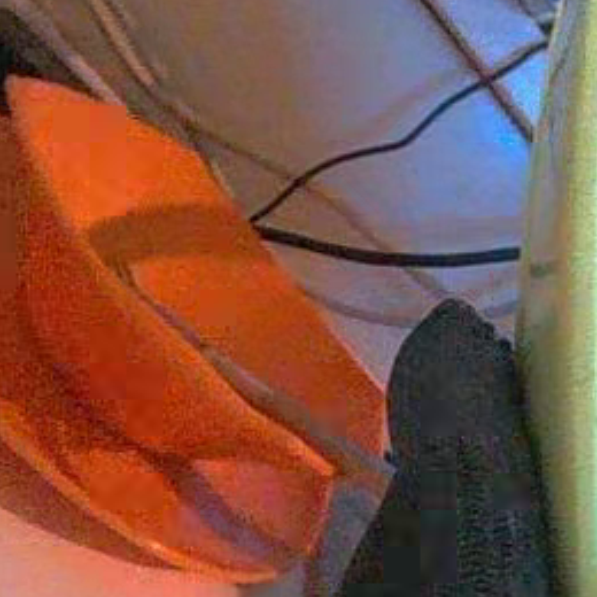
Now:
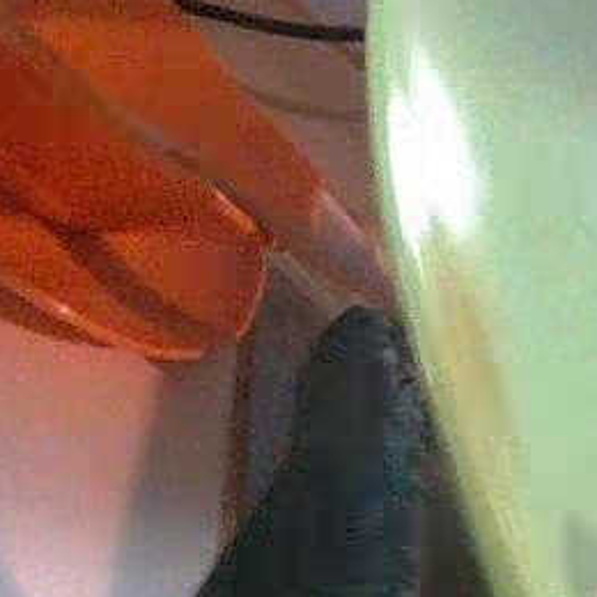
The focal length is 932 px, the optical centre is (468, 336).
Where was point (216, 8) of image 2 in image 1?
[293, 235]
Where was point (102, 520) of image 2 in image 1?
out of view
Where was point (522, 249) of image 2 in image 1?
hidden
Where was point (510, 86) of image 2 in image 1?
hidden
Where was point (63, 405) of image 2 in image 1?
out of view
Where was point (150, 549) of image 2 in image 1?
out of view
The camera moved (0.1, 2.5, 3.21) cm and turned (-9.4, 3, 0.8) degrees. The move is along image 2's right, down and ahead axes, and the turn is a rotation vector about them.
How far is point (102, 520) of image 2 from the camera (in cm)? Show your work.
Match in image 1: out of view, so can't triangulate
Depth ≈ 23.1 cm
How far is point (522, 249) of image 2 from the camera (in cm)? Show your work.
Match in image 1: hidden, so can't triangulate
Depth ≈ 14.8 cm
